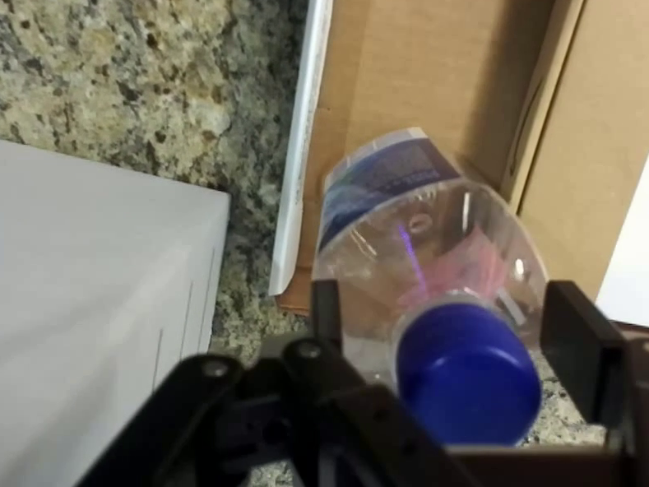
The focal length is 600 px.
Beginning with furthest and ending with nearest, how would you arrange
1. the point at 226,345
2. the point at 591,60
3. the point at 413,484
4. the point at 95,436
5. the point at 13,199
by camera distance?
the point at 226,345 > the point at 591,60 > the point at 13,199 > the point at 95,436 > the point at 413,484

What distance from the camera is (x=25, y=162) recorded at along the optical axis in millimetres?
266

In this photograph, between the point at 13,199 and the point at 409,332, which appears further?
the point at 13,199

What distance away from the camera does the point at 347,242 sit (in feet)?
0.63

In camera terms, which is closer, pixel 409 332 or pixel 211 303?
pixel 409 332

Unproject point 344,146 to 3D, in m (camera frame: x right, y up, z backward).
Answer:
(0.009, 0.046, -0.289)

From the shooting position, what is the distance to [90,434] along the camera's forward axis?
136 millimetres

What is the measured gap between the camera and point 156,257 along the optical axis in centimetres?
19.8

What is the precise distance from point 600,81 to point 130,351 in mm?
213

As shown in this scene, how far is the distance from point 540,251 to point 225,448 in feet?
0.67

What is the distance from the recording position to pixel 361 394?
0.10 m

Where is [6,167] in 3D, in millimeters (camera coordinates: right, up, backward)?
(-130, 31, -252)

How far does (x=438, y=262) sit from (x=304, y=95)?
105mm

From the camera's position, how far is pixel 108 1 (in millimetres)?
273

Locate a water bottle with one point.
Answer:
[427,266]

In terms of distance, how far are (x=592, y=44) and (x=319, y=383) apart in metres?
0.20

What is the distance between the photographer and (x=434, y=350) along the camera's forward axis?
0.14m

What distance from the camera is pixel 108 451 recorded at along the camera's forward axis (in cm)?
9.4
